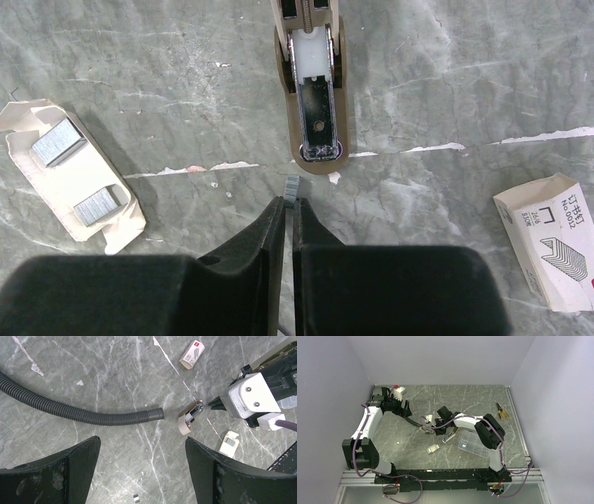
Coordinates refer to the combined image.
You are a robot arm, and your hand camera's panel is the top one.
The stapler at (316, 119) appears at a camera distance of 13.0 cm.
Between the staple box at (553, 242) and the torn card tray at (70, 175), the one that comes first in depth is the staple box.
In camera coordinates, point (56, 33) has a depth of 14.8 cm.
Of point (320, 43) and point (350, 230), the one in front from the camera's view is point (320, 43).
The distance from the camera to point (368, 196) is 15.0 cm.
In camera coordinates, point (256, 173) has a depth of 15.3 cm.
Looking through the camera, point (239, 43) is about 14.2 cm away.
